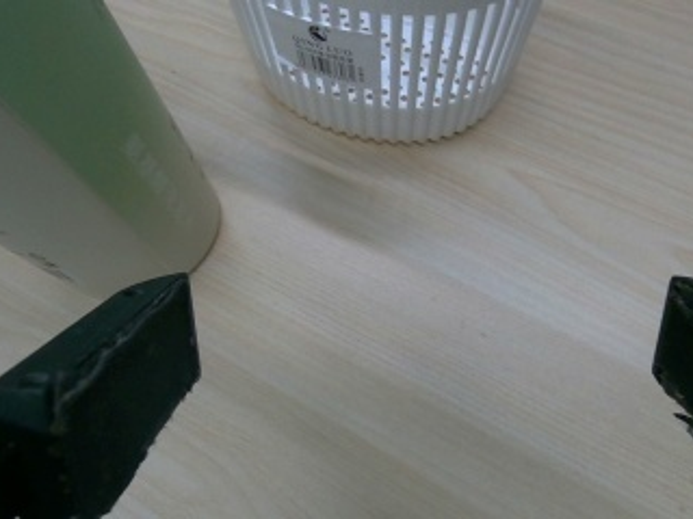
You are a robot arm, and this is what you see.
I'd like to know the distance between the spot at (189, 29) and the basket at (390, 65). Round it. Answer in a sentence. -> The basket at (390, 65) lies at a distance from the spot at (189, 29) of about 17 cm.
Looking at this photo, is the spot at (445, 215) or the basket at (390, 65) farther from where the picture was taken? Answer in a sentence. -> Seen from the camera, of the spot at (445, 215) and the basket at (390, 65) the further one is the spot at (445, 215).
In terms of distance from the camera, by what margin does the spot at (189, 29) exceed the spot at (150, 297)? Round it. Answer in a sentence. -> The additional distance from the camera to the spot at (189, 29), beyond the spot at (150, 297), is 22 cm.
Let me check the distance from the spot at (445, 215) to the spot at (133, 360). Round it. Answer in a sentence. -> The segment joining the spot at (445, 215) and the spot at (133, 360) has a length of 19 cm.
In this picture, how far from the camera is the spot at (165, 468)? Round it. Answer in a sentence. -> In this image, the depth of the spot at (165, 468) is roughly 19 cm.
